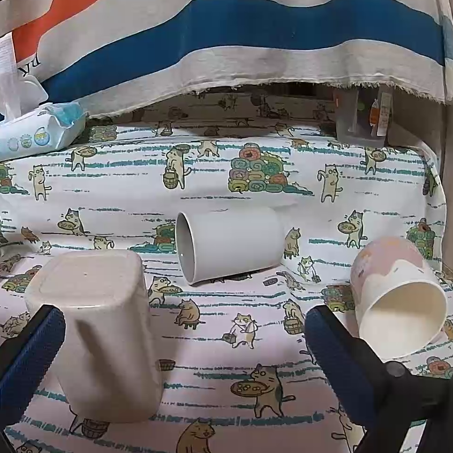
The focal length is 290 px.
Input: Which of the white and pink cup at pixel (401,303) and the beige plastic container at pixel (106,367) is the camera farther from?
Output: white and pink cup
